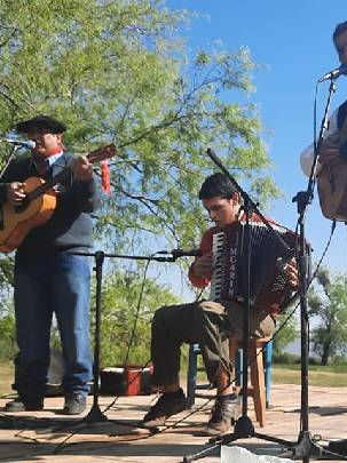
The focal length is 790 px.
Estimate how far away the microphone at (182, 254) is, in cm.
361.5
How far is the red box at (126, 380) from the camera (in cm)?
570.7
